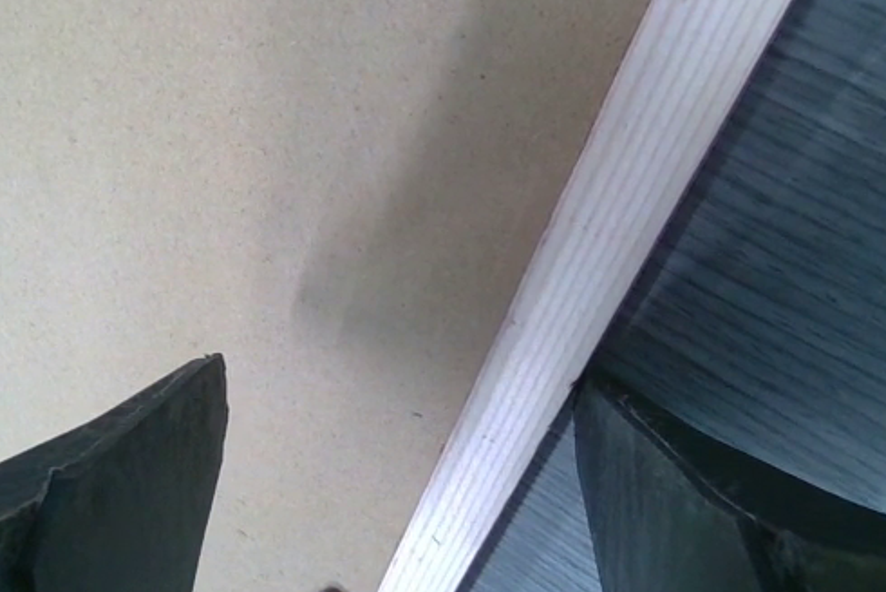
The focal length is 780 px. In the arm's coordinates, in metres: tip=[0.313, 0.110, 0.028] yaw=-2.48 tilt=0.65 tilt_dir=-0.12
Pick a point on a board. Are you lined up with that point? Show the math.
Board: pixel (91, 129)
Going straight down, the gripper lands at: (426, 350)
Offset right in the image: about -0.088 m
Offset up in the image: about 0.035 m
Image right, in the arm's axes = (cos(yaw), sin(yaw)) = (cos(-2.48), sin(-2.48)) = (-0.789, -0.614)
Image up, in the arm's axes = (-sin(yaw), cos(yaw)) = (0.614, -0.789)
Move = offset right * image right + offset up * image up = -0.088 * (-0.789, -0.614) + 0.035 * (0.614, -0.789) = (0.091, 0.026) m
New position = tip + move = (0.313, 0.110) + (0.091, 0.026) = (0.404, 0.136) m
Distance to move = sqrt(0.091^2 + 0.026^2) = 0.095 m
Lined up (within 0.02 m)? 0.095 >= 0.02, so no
